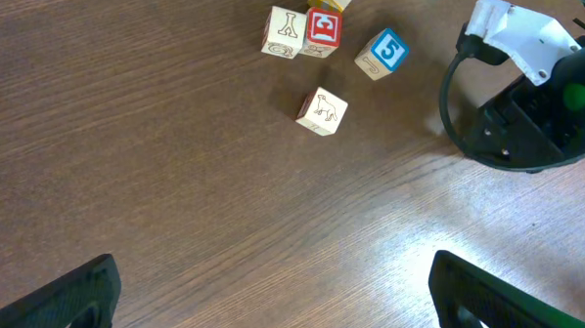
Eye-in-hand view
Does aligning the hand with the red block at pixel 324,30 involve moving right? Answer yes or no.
yes

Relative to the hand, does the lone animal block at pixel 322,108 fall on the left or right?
right

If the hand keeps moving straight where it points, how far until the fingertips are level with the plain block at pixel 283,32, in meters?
0.210 m

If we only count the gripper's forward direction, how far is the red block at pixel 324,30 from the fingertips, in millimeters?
220 mm

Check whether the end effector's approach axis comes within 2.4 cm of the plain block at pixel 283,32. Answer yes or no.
no

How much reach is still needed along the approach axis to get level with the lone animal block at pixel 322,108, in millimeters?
189 mm

